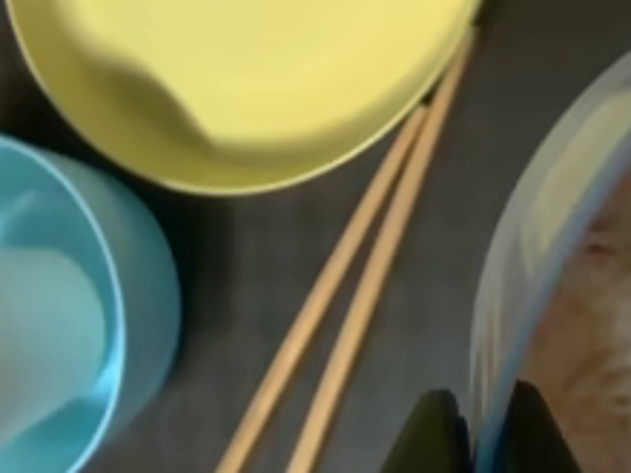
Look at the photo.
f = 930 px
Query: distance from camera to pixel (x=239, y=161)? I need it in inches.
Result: about 12 inches
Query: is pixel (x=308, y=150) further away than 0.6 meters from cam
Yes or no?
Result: no
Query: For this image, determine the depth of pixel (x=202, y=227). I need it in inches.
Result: about 13 inches
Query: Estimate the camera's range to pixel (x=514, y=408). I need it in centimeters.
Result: about 9 centimeters
